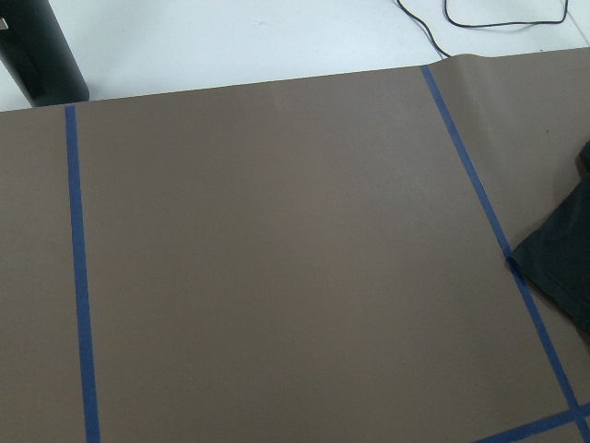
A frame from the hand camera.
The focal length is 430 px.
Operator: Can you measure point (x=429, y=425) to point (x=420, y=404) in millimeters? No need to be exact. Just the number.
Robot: 17
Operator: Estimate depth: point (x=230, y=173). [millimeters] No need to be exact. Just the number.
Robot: 430
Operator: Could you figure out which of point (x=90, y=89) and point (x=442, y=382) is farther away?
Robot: point (x=90, y=89)
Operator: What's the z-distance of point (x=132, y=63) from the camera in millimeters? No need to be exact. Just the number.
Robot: 595
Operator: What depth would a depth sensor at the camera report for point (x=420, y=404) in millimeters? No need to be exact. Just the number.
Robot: 368
